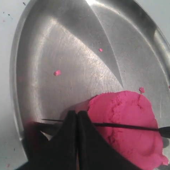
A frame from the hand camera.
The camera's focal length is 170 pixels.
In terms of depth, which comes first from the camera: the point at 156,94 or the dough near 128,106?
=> the dough near 128,106
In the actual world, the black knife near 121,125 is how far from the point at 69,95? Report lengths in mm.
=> 47 mm
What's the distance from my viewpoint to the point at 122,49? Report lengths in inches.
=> 8.5 in
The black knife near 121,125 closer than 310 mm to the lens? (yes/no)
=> yes
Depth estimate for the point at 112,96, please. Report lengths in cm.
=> 14.1 cm
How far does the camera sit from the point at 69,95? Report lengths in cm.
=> 14.7 cm
